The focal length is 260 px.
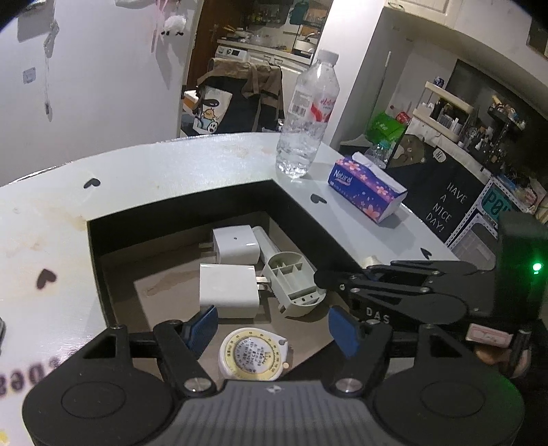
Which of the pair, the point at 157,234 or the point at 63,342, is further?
the point at 157,234

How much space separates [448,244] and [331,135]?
1.04 m

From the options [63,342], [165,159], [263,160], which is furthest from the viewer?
[263,160]

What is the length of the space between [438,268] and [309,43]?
2.04 metres

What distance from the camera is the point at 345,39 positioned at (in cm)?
119.3

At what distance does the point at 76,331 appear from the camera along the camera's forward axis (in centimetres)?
16.5

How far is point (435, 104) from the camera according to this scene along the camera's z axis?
105.6 cm

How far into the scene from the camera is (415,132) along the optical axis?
47.66 inches

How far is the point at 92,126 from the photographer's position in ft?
2.38

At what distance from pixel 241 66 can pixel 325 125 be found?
0.85 meters

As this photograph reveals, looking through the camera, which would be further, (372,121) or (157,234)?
(372,121)

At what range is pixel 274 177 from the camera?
0.40 meters

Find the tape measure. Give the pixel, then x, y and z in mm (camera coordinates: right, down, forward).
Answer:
[255, 355], at (-14, 80, 184)

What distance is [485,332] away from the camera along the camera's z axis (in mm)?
101

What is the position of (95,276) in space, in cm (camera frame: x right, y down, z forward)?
(-11.7, 1.7, 13.8)

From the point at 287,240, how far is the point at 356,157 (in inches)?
9.80

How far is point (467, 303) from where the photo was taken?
0.12 m

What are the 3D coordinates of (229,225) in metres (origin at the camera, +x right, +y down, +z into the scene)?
(-0.047, -0.027, 0.274)
